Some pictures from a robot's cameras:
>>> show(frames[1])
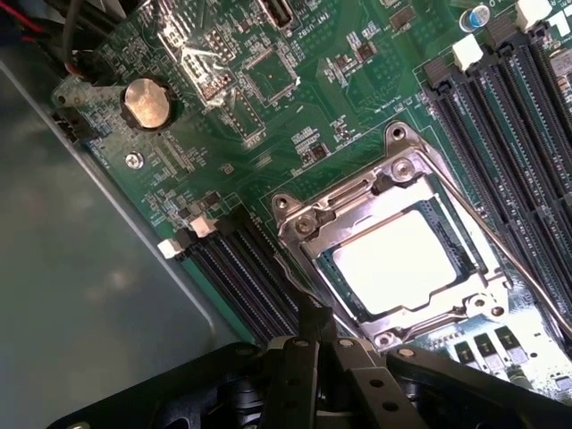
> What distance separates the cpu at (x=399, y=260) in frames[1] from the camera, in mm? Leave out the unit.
149
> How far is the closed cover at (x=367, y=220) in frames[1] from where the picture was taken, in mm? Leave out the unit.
145
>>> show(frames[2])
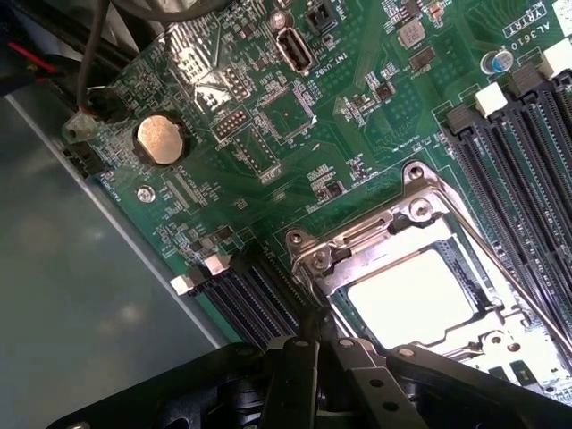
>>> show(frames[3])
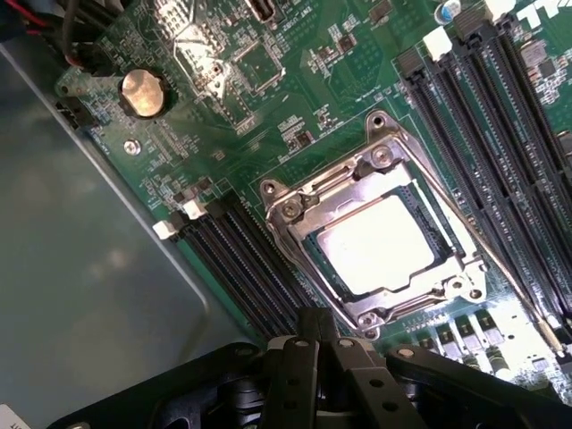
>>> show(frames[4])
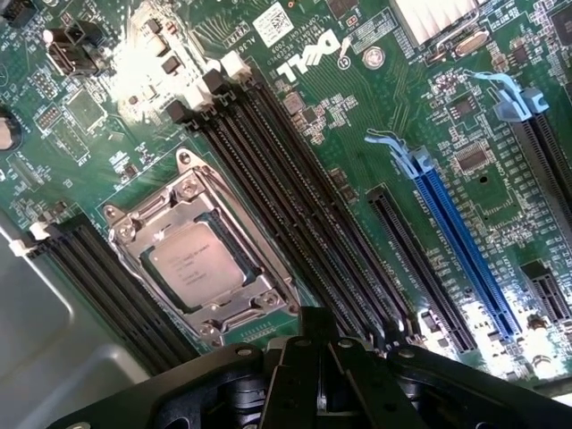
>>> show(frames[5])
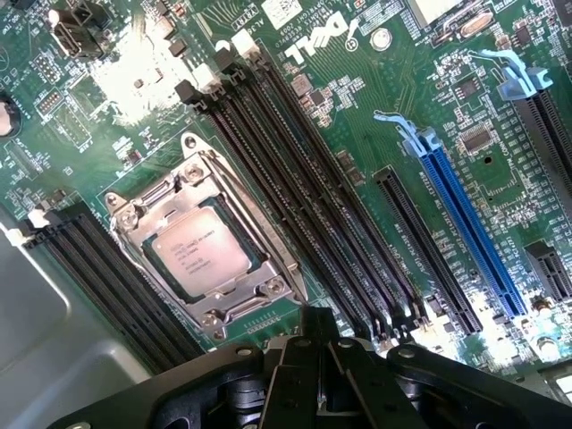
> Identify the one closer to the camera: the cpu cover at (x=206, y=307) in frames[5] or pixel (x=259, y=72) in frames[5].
pixel (x=259, y=72) in frames[5]
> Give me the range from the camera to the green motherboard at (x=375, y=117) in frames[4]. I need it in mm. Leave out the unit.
143
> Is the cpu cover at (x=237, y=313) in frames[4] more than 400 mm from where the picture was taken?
No.
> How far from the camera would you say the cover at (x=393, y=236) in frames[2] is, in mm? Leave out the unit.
139
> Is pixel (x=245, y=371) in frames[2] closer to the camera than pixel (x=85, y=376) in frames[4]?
Yes.
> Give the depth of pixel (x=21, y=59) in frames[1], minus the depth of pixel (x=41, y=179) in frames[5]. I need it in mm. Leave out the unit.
-36
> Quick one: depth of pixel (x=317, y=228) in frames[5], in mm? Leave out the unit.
164
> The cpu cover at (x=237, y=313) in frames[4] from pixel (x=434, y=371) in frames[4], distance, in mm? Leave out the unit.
116
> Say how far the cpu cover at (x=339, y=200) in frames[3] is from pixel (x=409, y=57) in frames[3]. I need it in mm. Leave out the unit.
61
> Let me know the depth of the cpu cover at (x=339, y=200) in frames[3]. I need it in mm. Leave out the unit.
153
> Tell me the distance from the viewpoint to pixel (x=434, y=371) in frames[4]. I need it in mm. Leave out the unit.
92
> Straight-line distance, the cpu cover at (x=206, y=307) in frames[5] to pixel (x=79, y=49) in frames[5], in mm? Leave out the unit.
134
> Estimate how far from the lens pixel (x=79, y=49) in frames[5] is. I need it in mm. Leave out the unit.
145
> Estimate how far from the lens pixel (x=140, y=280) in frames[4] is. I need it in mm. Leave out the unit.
200
